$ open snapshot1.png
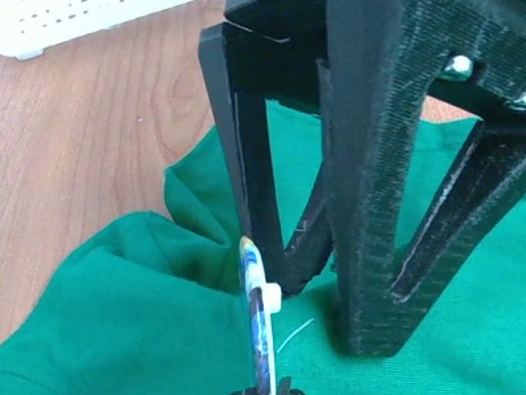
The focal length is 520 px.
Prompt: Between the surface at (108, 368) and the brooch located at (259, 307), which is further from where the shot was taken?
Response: The surface at (108, 368)

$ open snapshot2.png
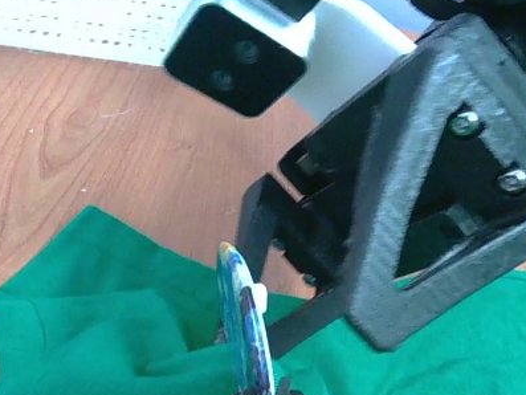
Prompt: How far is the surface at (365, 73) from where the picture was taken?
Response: Roughly 0.186 m

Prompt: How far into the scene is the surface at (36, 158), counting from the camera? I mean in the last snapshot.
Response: Roughly 0.316 m

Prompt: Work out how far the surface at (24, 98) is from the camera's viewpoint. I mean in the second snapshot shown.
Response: Roughly 0.361 m

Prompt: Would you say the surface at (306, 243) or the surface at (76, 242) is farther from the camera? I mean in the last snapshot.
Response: The surface at (76, 242)

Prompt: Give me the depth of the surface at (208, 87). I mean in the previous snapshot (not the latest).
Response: Roughly 0.149 m

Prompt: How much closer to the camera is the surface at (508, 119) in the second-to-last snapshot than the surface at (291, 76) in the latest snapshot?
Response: 0.062 m

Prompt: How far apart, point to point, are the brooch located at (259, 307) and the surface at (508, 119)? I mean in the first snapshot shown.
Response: Roughly 0.072 m

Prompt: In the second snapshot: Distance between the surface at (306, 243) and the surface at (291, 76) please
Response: Roughly 0.064 m

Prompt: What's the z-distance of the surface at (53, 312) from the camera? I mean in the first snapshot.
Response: Roughly 0.209 m

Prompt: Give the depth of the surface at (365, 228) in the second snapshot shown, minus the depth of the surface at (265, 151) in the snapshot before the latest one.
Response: -0.021 m

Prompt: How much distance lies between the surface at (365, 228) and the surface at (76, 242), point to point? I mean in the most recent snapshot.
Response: Roughly 0.186 m

